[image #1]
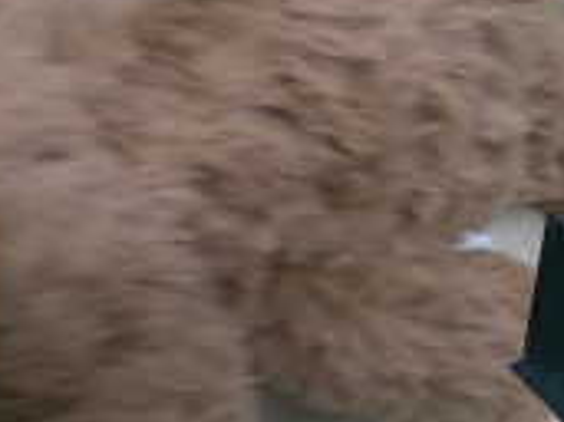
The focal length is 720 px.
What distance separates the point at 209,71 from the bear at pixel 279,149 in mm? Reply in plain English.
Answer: The actual distance between the point at 209,71 and the bear at pixel 279,149 is close to 24 mm.
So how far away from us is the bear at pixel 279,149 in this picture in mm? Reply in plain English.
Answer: From the lens, the bear at pixel 279,149 is about 160 mm away.
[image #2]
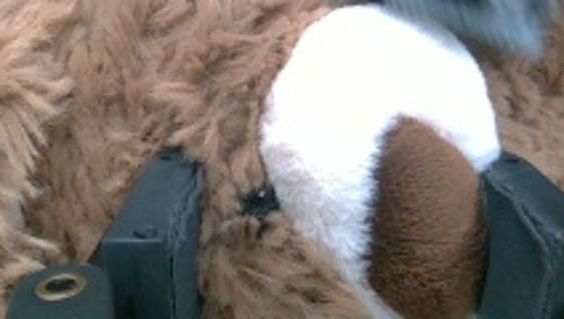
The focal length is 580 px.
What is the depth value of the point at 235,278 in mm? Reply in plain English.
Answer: In camera coordinates, the point at 235,278 has a depth of 99 mm.
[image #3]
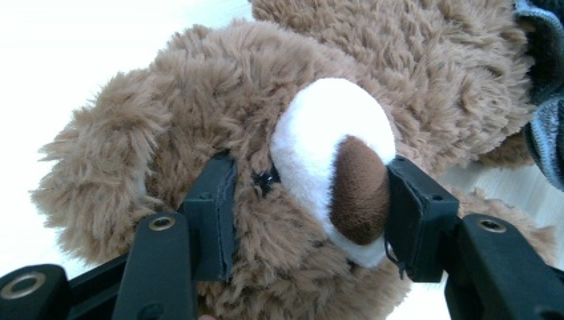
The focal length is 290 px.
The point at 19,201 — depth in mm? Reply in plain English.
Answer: The distance from the camera to the point at 19,201 comes out to 138 mm.
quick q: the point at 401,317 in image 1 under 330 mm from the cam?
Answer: Yes.
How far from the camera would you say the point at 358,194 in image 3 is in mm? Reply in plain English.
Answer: The distance from the camera to the point at 358,194 in image 3 is 95 mm.
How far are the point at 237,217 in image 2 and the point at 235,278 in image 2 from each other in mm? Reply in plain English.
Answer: The actual distance between the point at 237,217 in image 2 and the point at 235,278 in image 2 is close to 11 mm.
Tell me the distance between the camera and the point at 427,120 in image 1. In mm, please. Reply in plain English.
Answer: The scene depth at the point at 427,120 in image 1 is 173 mm.
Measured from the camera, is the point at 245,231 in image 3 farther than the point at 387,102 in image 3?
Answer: No.
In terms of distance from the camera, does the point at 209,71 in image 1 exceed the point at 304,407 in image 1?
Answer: No.
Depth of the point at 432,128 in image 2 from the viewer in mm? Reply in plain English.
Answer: From the lens, the point at 432,128 in image 2 is about 95 mm away.
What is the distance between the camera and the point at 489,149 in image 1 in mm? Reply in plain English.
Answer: Relative to the camera, the point at 489,149 in image 1 sits at a depth of 185 mm.
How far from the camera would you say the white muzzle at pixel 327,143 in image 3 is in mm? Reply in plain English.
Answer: The white muzzle at pixel 327,143 in image 3 lies at roughly 98 mm from the camera.
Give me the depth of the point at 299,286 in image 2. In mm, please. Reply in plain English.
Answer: The picture puts the point at 299,286 in image 2 at a depth of 99 mm.
